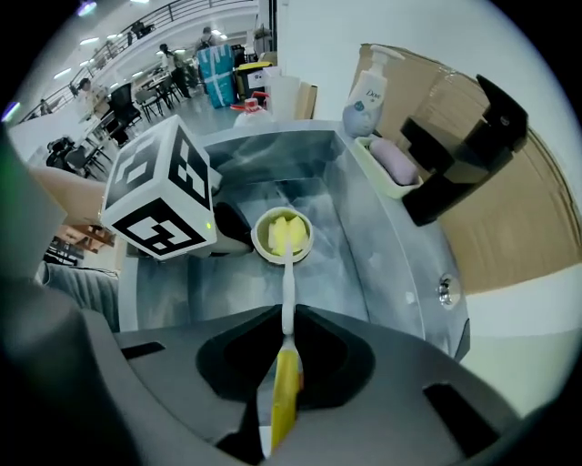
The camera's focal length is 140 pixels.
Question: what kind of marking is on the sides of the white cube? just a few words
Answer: black and white square marker patterns

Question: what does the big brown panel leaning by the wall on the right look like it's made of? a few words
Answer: cardboard

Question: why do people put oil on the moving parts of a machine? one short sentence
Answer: oil cuts down friction so the parts wear out more slowly.

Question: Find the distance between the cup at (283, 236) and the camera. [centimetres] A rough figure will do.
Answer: 20 cm

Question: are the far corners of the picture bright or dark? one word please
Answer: dark

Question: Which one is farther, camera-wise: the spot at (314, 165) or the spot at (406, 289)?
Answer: the spot at (314, 165)

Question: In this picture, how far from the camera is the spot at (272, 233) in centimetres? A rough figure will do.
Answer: 21 cm

